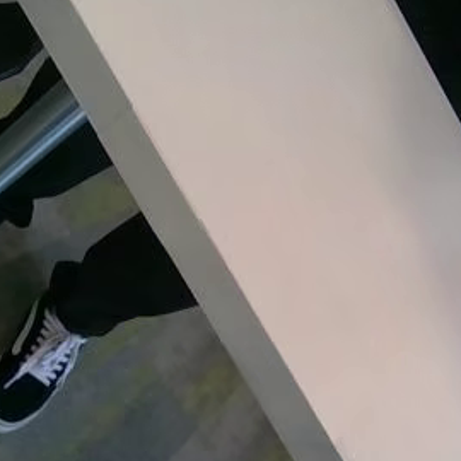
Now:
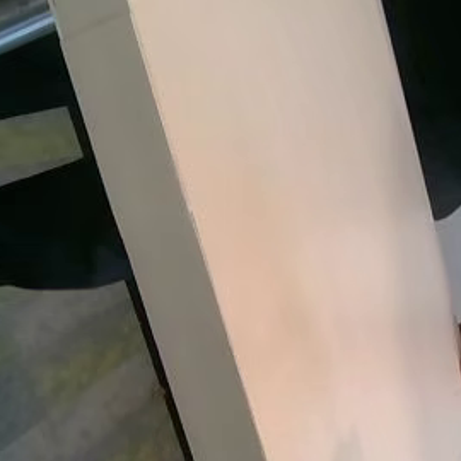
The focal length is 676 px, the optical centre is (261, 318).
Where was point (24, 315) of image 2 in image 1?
[158, 342]
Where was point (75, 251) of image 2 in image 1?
hidden
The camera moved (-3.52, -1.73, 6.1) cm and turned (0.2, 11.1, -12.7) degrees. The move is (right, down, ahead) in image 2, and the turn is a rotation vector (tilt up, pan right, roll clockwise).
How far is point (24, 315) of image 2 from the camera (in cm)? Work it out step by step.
Same point in image 1: (158, 342)
Lens distortion: small
Corrected for the turn = (158, 342) rotated by (-0.2, -11.1, 12.7) degrees = (16, 306)
Shift in y = 306 - 315 = -9 px, too small to triangulate
Depth ≈ 124.1 cm
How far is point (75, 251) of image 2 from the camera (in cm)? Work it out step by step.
Same point in image 1: hidden, so can't triangulate
Depth ≈ 81.0 cm
